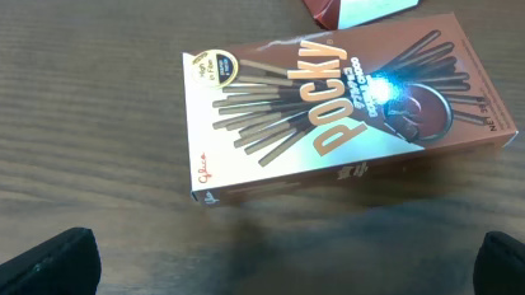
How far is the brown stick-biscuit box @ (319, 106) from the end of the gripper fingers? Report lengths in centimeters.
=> Approximately 10.6 cm.
